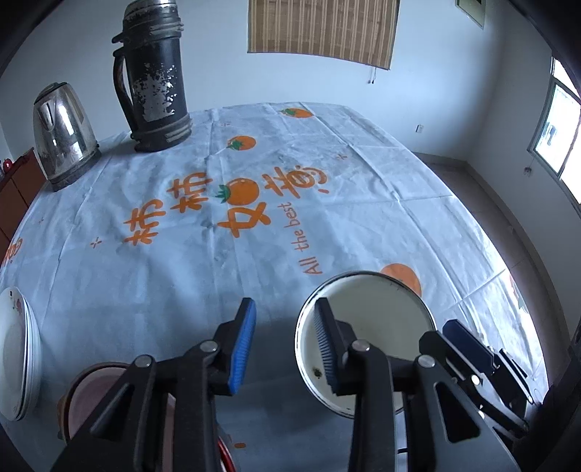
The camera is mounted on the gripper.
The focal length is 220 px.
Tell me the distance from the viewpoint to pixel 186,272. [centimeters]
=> 20.2 centimeters.
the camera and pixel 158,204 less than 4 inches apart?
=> Nope.
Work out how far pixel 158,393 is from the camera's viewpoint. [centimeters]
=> 6.1 centimeters.
